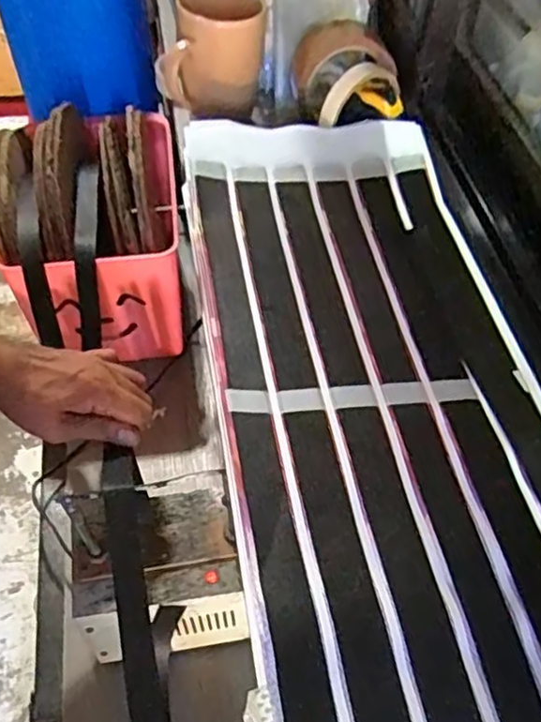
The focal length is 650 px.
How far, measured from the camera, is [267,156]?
605mm

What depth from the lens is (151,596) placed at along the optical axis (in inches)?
20.82

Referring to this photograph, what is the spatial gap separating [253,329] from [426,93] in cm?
35.7

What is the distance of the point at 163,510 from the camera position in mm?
588

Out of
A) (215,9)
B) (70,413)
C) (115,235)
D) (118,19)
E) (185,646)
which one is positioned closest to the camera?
(70,413)

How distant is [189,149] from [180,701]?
1.622ft

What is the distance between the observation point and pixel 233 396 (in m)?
0.419

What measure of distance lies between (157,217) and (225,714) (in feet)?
2.021

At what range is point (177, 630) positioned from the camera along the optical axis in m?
0.567

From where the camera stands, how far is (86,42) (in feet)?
3.129

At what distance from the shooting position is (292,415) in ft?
1.364

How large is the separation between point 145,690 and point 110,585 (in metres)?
0.096

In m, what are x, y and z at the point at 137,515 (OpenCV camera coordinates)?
(-0.123, 0.145, 0.578)

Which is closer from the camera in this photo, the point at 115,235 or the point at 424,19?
the point at 424,19

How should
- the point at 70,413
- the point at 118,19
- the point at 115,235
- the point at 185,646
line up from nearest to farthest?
the point at 70,413 → the point at 185,646 → the point at 115,235 → the point at 118,19

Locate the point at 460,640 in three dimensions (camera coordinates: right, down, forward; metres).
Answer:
(0.099, 0.147, 0.318)

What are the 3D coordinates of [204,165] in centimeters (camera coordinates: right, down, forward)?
(-5.5, -15.4, 57.7)

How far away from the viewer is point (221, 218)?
1.748 ft

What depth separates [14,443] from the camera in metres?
1.745

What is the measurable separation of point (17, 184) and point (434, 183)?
506mm

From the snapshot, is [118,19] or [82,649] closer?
[82,649]

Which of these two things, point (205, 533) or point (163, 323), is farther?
point (163, 323)

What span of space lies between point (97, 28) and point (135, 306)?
0.386 metres
